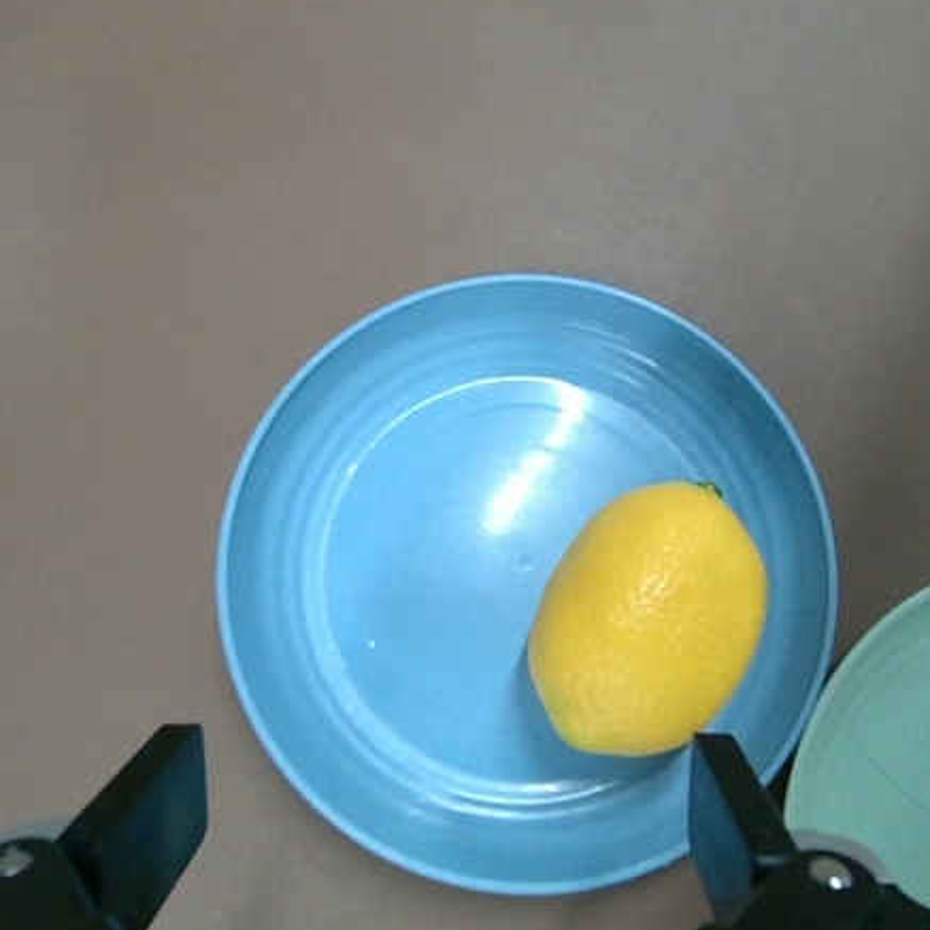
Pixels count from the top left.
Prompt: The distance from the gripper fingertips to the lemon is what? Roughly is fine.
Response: 0.08 m

